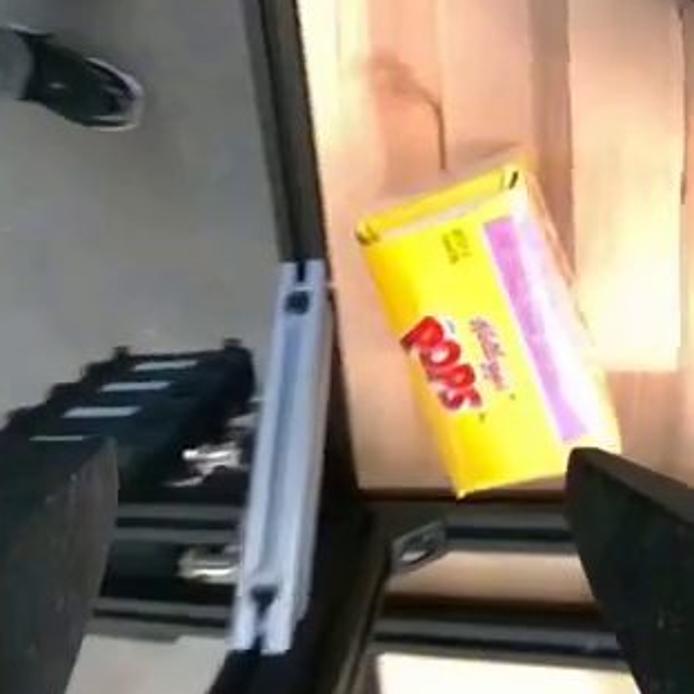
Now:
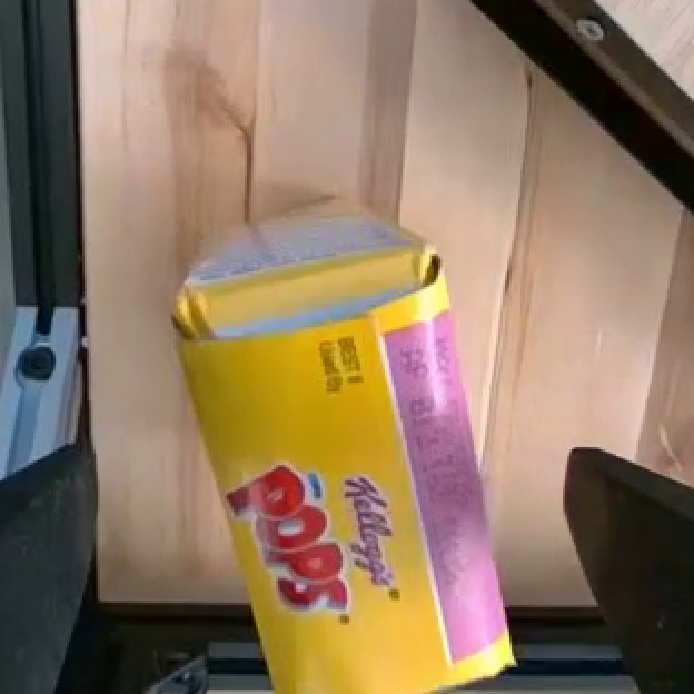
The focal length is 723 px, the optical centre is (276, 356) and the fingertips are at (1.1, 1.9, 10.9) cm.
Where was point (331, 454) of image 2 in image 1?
[458, 305]
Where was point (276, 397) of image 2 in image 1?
[419, 271]
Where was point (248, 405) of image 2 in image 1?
[403, 280]
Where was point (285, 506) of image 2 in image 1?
[434, 341]
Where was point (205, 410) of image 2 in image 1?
[382, 288]
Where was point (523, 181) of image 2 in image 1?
[688, 99]
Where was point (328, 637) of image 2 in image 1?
[474, 428]
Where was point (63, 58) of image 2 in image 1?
[296, 76]
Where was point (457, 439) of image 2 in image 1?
[540, 288]
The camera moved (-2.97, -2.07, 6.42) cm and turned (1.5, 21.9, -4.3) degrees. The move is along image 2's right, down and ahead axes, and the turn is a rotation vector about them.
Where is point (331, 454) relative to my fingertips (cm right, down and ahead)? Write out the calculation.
Match in image 1: (458, 305)
Lens distortion: small
Corrected for the turn = (458, 305) rotated by (-1.5, -21.9, 4.3) degrees = (180, 328)
Parallax in x = 180 - 331 = -151 px
Pixels from centre = 180 - 276 = -96 px
Depth = (focal length * move right - pixels from centre * move ahead) / parallax = (723 * (-2.97) - (-96) * 6.42) / (-151) = (-2147.31 - (-616.32)) / (-151) = -1530.99 / (-151) = 10.1 cm
Right of the camera = (x - centre x) * depth / focal length = (331 - 276) * 10.1 / 723 = 0.8 cm
Down from the camera = (y - centre y) * depth / focal length = (454 - 356) * 10.1 / 723 = 1.4 cm
Offset = (right, down, depth) - fingertips = (0.8, 1.4, 10.1) - (1.1, 1.9, 10.9) = (-0.3, -0.5, -0.8) cm
Between the fingers? yes
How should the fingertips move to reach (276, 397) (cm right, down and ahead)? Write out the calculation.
Match in image 1: (419, 271)
Lens distortion: small
Corrected for the turn = (419, 271) rotated by (-1.5, -21.9, 4.3) degrees = (145, 291)
Parallax in x = 145 - 276 = -131 px
Pixels from centre = 145 - 276 = -131 px
Depth = (focal length * move right - pixels from centre * move ahead) / parallax = (723 * (-2.97) - (-131) * 6.42) / (-131) = (-2147.31 - (-841.02)) / (-131) = -1306.29 / (-131) = 10.0 cm
Right of the camera = (x - centre x) * depth / focal length = (276 - 276) * 10.0 / 723 = 0.0 cm
Down from the camera = (y - centre y) * depth / focal length = (397 - 356) * 10.0 / 723 = 0.6 cm
Offset = (right, down, depth) - fingertips = (0.0, 0.6, 10.0) - (1.1, 1.9, 10.9) = (-1.1, -1.3, -0.9) cm
Between the fingers? maybe
